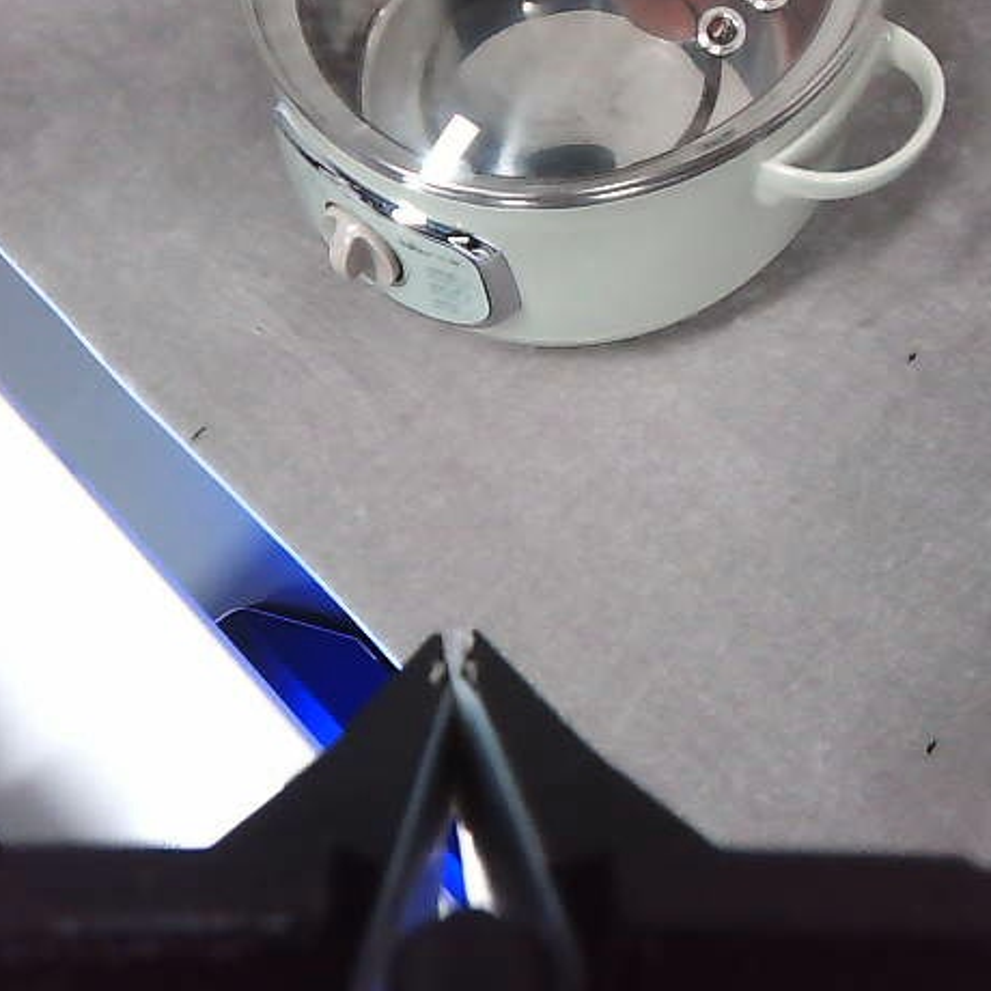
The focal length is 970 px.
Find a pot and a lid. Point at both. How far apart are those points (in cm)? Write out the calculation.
Pot: pixel (655, 259), depth ≈ 36.1 cm
Lid: pixel (548, 67), depth ≈ 45.3 cm
Difference in the image plane ≈ 11.3 cm
Depth difference = 45.3 − 36.1 = 9.2 cm
Straight-line distance = √(difference in the image plane² + depth difference²) = √(11.3² + 9.2²) = 14.6 cm
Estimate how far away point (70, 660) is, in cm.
44.7
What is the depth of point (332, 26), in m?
0.418
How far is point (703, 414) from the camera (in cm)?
43.7
